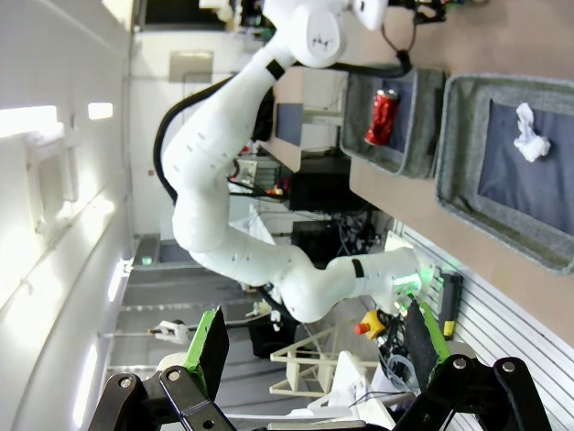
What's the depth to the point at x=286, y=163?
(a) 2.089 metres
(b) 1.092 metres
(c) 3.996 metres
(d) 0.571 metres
(a)
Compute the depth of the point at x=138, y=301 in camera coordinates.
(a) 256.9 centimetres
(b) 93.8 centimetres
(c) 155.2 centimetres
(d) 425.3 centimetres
(d)
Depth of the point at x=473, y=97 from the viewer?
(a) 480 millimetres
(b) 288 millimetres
(a)
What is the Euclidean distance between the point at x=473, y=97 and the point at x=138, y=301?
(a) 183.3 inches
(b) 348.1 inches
(a)
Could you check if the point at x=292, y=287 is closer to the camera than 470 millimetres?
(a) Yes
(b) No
(b)
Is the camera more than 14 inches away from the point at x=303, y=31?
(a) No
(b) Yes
(b)
